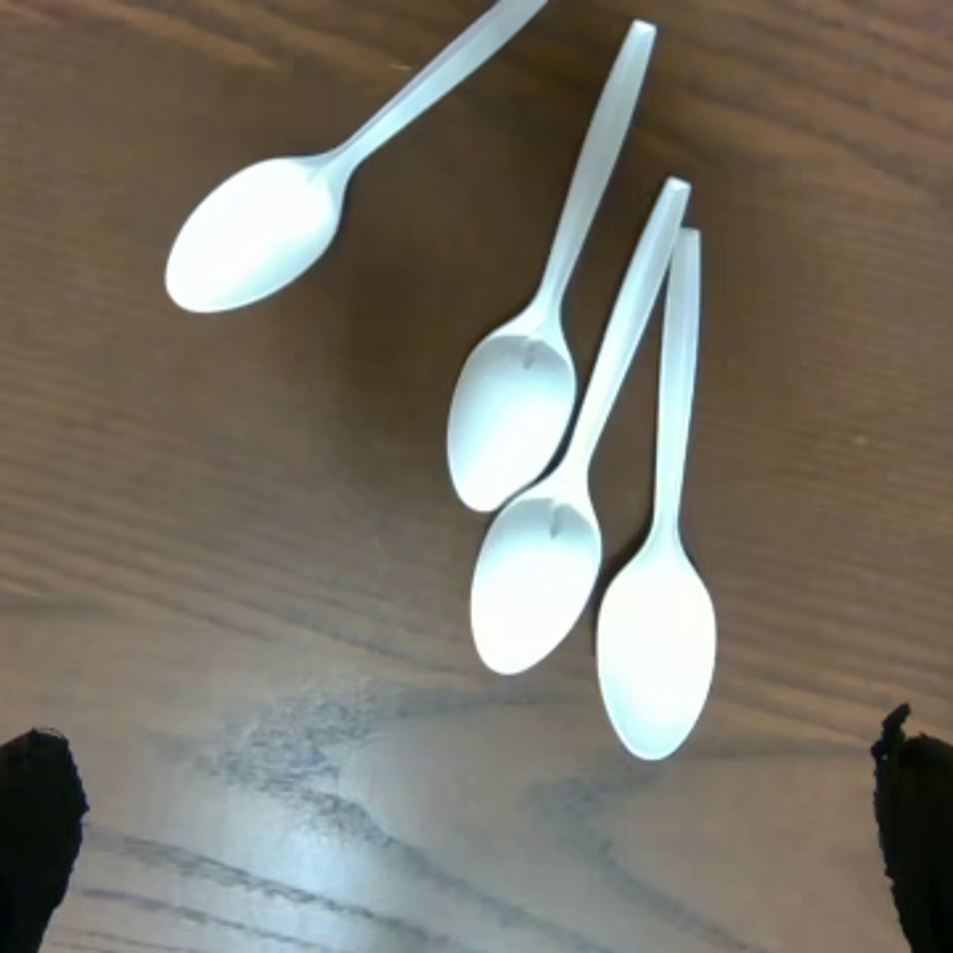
[INFO] remaining end effector advance to the spoon at (260, 226): 20.2 centimeters
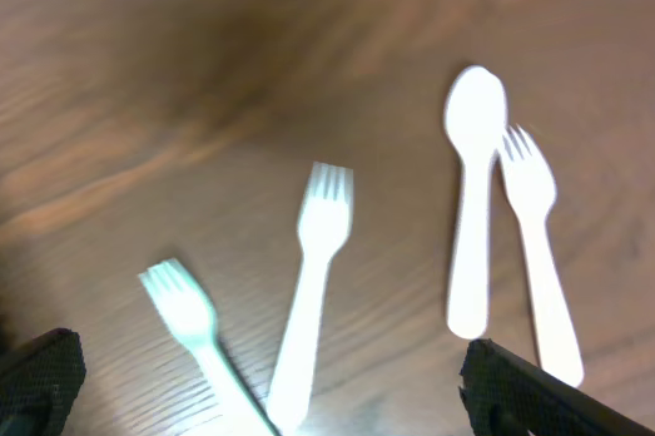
[INFO] remaining end effector advance to the white plastic fork at (530, 186): 16.1 centimeters
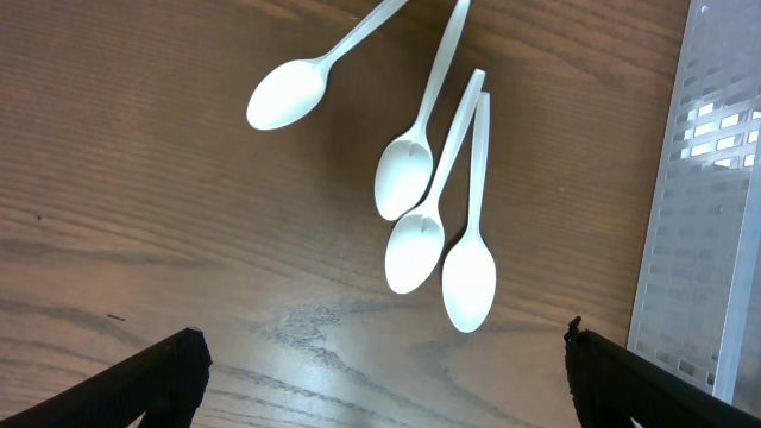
[INFO] remaining end effector advance to the spoon at (416, 241): 16.4 centimeters
